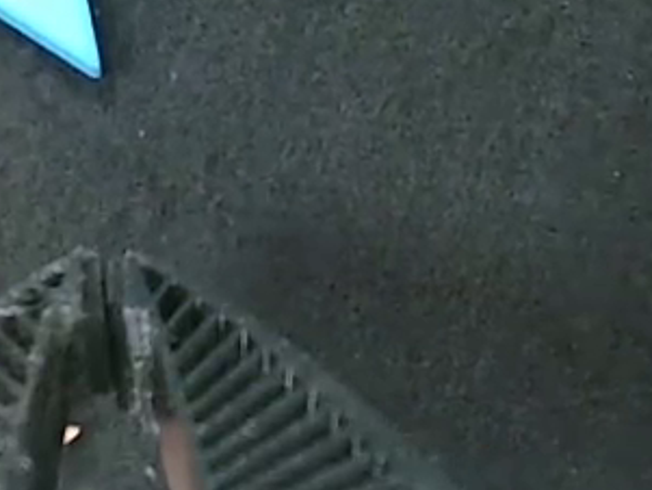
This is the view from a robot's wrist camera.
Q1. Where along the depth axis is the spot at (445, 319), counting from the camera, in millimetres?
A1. Somewhere near 168 mm.

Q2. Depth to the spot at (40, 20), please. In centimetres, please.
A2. Roughly 15.0 cm from the viewpoint.

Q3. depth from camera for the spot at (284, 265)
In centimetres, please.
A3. 16.3 cm, roughly.

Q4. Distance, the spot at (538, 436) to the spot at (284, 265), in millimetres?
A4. I get 49 mm.

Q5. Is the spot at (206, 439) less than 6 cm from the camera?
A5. No.

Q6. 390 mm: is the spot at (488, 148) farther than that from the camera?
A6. No.

